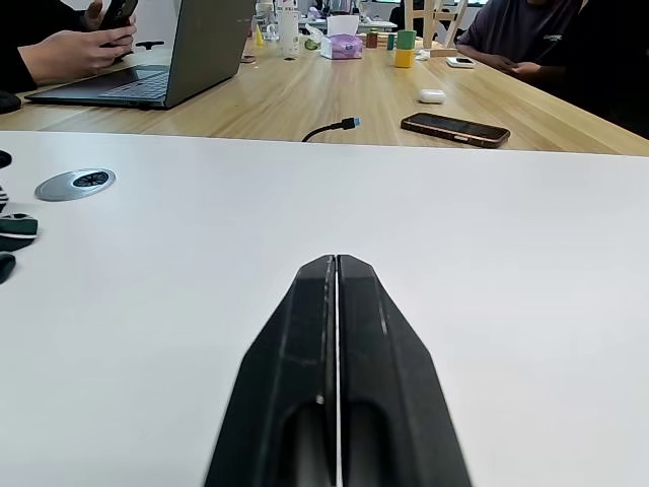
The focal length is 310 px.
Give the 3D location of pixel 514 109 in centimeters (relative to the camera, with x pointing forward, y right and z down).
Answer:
(56.8, 34.4, -27.5)

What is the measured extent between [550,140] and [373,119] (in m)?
0.251

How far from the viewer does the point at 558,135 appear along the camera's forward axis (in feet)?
1.463

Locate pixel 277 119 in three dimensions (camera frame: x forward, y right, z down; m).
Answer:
(0.468, -0.077, -0.211)

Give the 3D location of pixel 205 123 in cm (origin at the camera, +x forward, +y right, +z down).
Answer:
(43.9, -17.4, -19.1)

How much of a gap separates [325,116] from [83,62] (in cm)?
54.7

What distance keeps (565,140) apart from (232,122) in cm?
46.8

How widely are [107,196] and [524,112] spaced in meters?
0.639

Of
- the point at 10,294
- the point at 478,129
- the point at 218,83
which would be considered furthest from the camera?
the point at 218,83

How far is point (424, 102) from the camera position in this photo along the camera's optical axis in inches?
22.84

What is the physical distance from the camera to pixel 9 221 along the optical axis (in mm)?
205

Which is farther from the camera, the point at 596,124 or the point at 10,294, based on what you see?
the point at 596,124

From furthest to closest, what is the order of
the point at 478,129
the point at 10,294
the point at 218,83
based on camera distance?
the point at 218,83
the point at 478,129
the point at 10,294

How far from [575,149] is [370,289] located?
0.478 metres

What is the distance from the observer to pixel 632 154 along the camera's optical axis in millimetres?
397

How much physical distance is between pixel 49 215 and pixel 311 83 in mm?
607

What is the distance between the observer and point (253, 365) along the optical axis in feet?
0.206

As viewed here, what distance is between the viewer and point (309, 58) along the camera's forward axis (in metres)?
0.994

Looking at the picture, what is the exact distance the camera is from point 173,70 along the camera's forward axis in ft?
1.494

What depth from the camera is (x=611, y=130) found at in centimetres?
47.3

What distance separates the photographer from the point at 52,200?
0.831 feet

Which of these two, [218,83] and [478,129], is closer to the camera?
[478,129]
